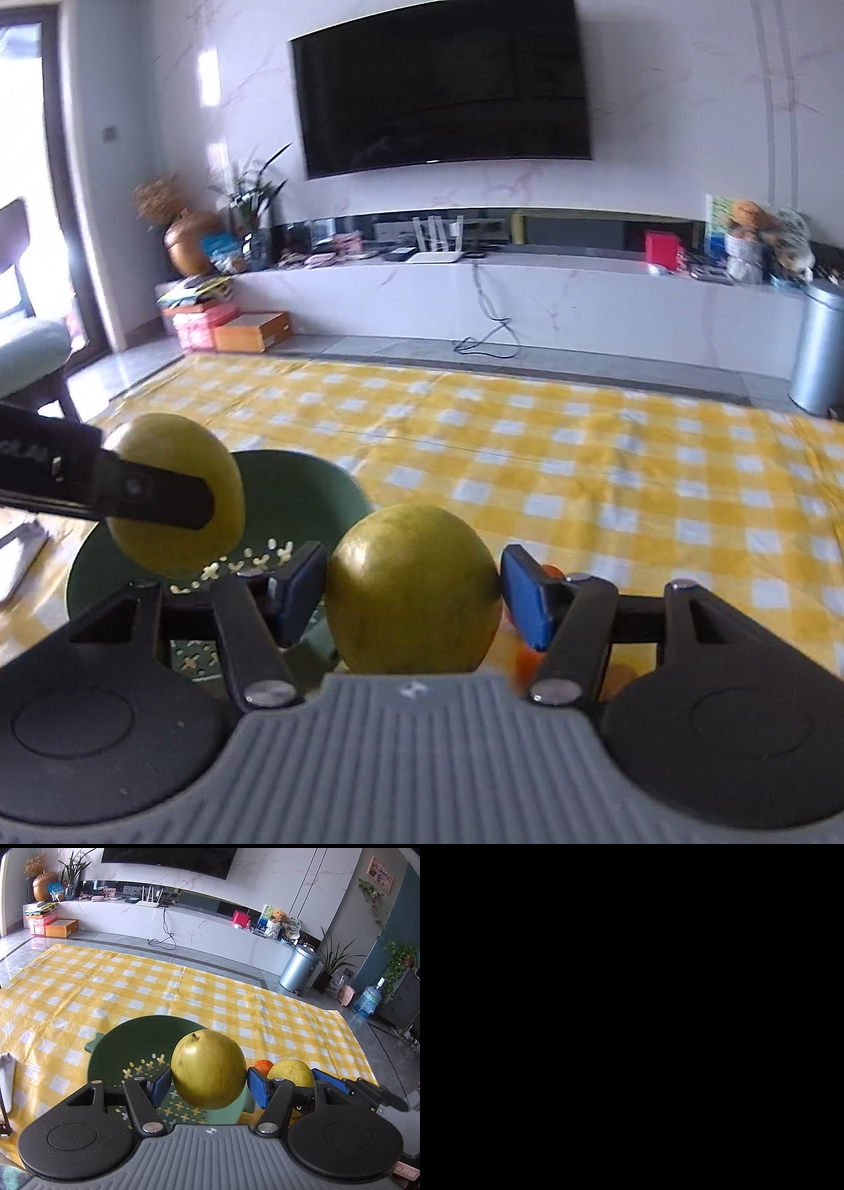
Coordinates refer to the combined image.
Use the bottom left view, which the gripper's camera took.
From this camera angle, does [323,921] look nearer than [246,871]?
No

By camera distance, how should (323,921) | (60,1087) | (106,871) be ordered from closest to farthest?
(60,1087)
(106,871)
(323,921)

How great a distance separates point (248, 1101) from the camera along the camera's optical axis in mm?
222

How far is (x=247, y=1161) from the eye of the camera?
0.147 feet

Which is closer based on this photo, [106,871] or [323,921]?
[106,871]

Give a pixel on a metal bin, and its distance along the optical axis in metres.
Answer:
(299, 969), 1.514 metres

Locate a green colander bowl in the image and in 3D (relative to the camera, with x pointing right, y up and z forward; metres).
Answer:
[131, 1040], at (-0.117, -0.024, 0.274)

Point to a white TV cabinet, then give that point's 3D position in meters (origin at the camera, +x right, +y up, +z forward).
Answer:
(184, 924), at (-0.228, 0.846, 1.518)

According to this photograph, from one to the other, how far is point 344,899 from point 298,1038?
2028mm

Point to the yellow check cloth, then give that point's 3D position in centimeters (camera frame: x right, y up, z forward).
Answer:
(184, 993), at (-6.6, 7.6, 47.9)

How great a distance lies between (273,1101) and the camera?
0.078m

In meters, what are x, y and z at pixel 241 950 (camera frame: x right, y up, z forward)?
(0.283, 0.661, 1.672)

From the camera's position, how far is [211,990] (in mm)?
521

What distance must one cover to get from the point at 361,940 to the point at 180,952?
2.126m

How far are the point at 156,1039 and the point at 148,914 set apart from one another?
1.554 metres

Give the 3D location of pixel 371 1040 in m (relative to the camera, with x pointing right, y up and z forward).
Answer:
(1.760, -0.185, 1.613)

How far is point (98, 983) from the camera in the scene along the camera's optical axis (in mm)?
412

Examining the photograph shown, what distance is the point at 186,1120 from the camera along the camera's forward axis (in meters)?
0.256

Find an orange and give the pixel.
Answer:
(264,1066)

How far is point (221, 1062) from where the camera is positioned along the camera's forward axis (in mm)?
123

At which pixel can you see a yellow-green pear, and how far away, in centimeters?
(208, 1058), 12.3 centimeters

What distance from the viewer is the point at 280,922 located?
5.287ft

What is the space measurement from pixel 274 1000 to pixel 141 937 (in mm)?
1457
